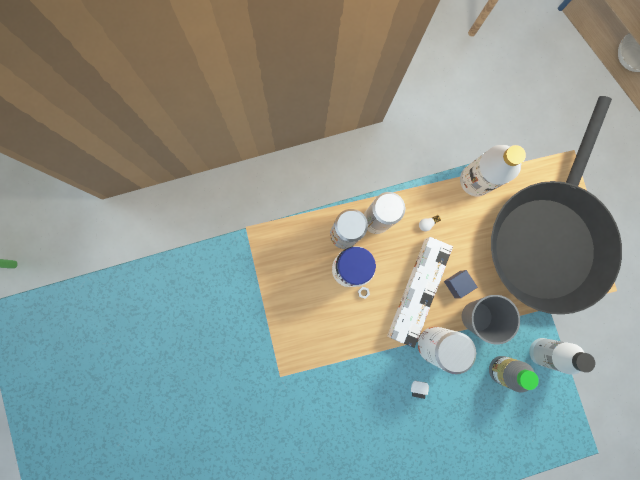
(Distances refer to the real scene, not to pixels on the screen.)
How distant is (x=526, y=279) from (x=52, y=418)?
0.885 metres

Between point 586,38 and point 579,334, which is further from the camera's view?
point 586,38

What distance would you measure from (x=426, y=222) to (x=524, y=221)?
0.193 m

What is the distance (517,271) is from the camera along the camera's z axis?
89.0cm

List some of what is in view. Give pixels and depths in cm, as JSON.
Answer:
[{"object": "pan", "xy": [559, 238], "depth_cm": 90.0}, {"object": "can", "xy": [447, 349], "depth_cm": 75.3}]

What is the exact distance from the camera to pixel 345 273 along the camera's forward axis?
75.9 cm

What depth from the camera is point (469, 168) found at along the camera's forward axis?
0.862m

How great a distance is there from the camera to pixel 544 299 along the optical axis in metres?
0.884

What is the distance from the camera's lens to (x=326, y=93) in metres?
1.298

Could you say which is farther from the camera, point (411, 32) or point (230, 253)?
point (411, 32)

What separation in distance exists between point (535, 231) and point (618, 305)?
3.342 ft

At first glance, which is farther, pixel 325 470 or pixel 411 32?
pixel 411 32

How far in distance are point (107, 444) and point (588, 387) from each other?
4.972ft

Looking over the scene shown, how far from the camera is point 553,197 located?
2.953 feet

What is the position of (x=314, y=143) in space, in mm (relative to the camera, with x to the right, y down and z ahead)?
(-19, -339, 1683)

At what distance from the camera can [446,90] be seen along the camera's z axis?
5.650 ft

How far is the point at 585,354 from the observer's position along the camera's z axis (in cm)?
74.8

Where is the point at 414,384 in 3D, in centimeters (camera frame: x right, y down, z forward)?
(16.9, 25.9, 85.7)
